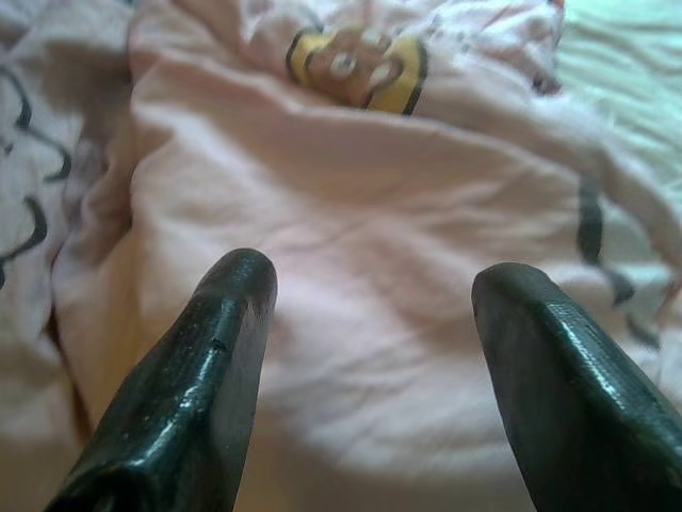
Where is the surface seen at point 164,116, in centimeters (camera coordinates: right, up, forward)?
(-8.1, 6.3, 19.6)

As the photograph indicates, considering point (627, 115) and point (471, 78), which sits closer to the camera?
point (471, 78)

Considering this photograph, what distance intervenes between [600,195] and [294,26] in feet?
0.554

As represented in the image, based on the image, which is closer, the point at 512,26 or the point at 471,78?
the point at 471,78

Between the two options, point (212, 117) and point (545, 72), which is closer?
point (212, 117)

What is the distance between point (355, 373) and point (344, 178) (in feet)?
0.270

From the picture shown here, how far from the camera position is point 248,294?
81 millimetres

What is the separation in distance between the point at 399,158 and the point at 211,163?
3.12 inches

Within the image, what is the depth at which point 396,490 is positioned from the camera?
5.02 inches

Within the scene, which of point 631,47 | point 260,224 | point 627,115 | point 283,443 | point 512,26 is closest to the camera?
point 283,443

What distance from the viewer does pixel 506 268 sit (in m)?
0.097

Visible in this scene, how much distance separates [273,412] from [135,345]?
0.222 ft

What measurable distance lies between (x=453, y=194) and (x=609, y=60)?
1.181 feet

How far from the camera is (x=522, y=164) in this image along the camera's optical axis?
0.175m

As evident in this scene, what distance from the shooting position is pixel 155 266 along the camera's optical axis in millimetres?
155

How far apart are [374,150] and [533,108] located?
71 mm

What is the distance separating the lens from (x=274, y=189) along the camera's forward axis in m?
0.180

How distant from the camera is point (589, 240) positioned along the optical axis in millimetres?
169

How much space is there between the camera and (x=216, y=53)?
0.732 ft

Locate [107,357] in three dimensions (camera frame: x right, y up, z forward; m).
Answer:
(-0.094, -0.041, 0.172)

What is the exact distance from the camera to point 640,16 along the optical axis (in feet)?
1.608

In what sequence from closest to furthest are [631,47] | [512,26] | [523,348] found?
[523,348] < [512,26] < [631,47]

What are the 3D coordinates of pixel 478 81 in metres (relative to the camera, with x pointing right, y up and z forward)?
(0.061, 0.077, 0.189)
